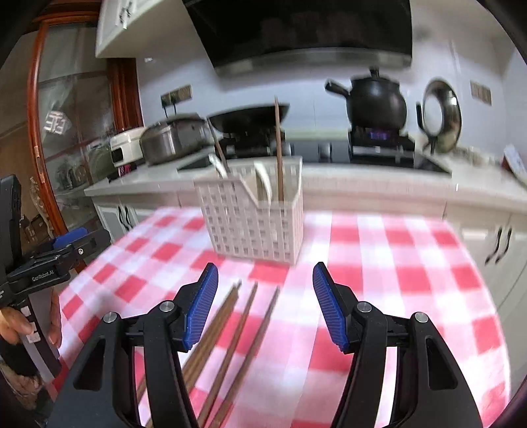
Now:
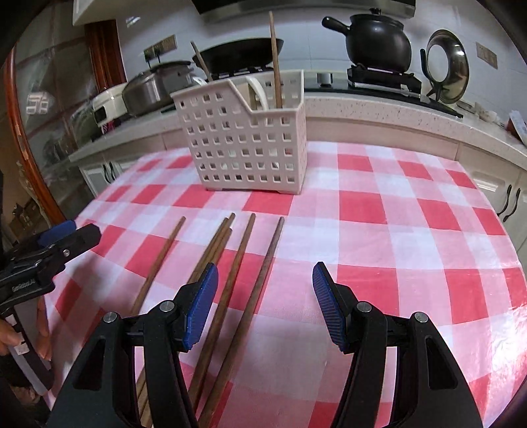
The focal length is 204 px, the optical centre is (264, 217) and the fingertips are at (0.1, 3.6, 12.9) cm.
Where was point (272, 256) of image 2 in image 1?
[269, 316]
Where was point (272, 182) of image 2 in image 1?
[272, 256]
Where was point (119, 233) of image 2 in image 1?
[141, 285]
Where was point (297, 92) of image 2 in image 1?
[296, 182]
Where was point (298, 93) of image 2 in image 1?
[297, 183]
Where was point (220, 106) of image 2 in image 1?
[232, 195]
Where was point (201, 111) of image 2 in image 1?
[217, 197]
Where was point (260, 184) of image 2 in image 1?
[263, 257]
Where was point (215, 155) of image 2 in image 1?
[227, 232]
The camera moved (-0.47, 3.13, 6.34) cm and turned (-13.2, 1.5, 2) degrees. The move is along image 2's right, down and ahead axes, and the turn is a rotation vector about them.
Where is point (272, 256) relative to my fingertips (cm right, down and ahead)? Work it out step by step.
Match in image 1: (269, 316)
Lens distortion: small
Without the rotation = (269, 316) rotated by (13.2, -1.5, -2) degrees = (266, 263)
Disparity in y = 263 - 256 = 7 px, too small to triangulate
Depth: about 18.6 cm
Right of the camera = (x - centre x) * depth / focal length = (272 - 264) * 18.6 / 204 = 0.7 cm
Down from the camera = (y - centre y) * depth / focal length = (256 - 217) * 18.6 / 204 = 3.6 cm
Offset = (right, down, depth) - fingertips = (0.7, 3.6, 18.6) - (0.1, 3.6, 12.9) = (0.6, 0.0, 5.7) cm
Between the fingers? no
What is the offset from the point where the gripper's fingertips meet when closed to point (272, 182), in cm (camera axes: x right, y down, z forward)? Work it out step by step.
Match in image 1: (272, 256)
Lens distortion: too large to triangulate
Depth: about 24.8 cm
Right of the camera: about 0.9 cm
Down from the camera: about -4.4 cm
Offset = (right, down, depth) - fingertips = (0.9, -4.4, 24.8) - (0.1, 3.6, 12.9) = (0.8, -8.0, 11.9) cm
Between the fingers? no
